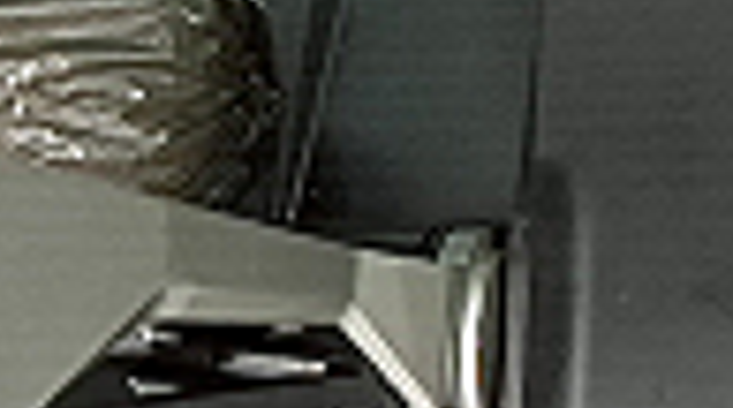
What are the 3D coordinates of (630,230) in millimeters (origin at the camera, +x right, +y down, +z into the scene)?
(150, 15, 385)

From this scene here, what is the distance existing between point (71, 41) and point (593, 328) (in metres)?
0.312

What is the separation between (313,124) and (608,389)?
0.877 ft

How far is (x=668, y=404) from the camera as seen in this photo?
36.3cm

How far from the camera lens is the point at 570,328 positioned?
15.14 inches

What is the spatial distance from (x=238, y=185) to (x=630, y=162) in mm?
229

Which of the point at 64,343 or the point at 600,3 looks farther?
the point at 600,3

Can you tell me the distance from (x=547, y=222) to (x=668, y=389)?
111 mm

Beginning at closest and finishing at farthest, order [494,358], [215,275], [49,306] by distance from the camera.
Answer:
[49,306] → [215,275] → [494,358]

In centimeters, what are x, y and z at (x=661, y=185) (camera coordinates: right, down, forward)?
(16.7, -1.1, 38.5)

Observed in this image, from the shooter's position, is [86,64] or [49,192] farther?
[86,64]

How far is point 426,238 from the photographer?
0.385 meters

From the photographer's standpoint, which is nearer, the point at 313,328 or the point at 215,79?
the point at 313,328

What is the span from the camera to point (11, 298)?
139mm

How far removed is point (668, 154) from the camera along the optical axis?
0.386 m

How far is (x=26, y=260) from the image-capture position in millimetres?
143

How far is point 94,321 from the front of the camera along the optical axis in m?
0.158

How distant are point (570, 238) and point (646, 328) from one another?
64mm

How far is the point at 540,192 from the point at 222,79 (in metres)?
0.194

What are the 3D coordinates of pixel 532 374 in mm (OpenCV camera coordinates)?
(94, 96, 384)

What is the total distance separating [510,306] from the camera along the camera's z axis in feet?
1.234

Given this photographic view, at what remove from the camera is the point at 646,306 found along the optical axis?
375 millimetres

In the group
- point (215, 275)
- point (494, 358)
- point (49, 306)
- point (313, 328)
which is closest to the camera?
point (49, 306)
